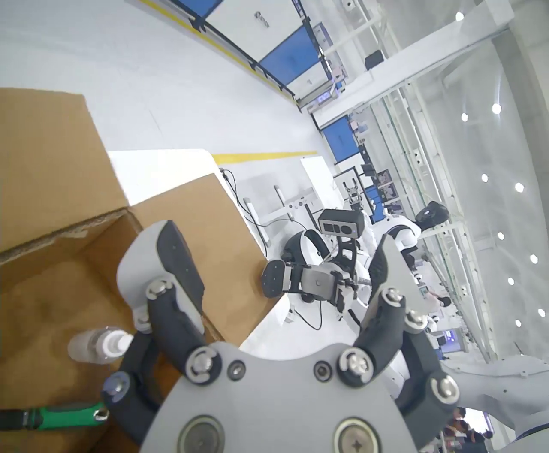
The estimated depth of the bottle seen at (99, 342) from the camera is 19.8 centimeters.
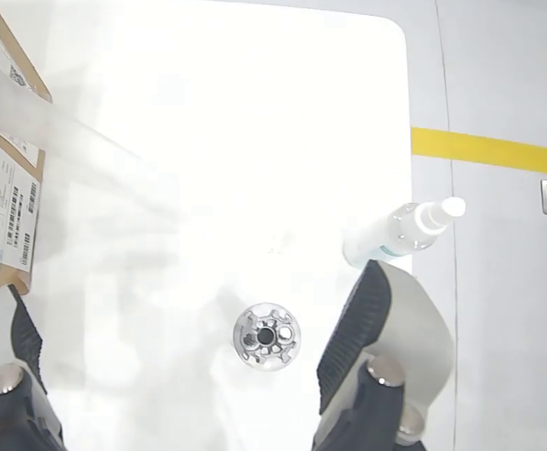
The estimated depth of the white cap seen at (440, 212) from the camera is 25.3 centimeters.
